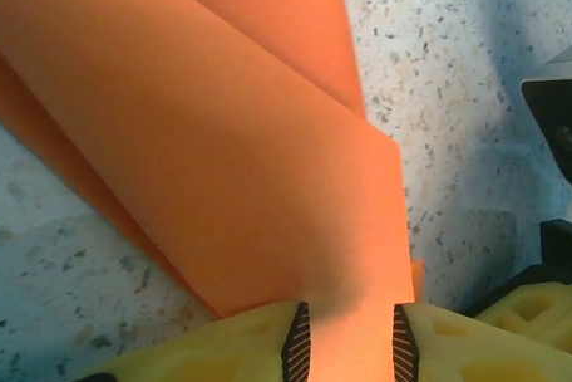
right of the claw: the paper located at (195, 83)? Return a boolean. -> False
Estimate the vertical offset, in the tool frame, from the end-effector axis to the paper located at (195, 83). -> 1.8 inches up
